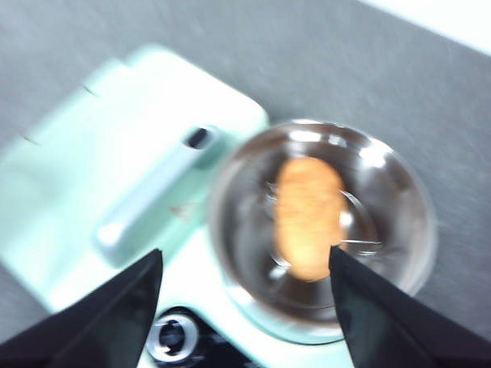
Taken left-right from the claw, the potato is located 4.5 centimetres to the right.
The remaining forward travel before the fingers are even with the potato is 12.9 centimetres.
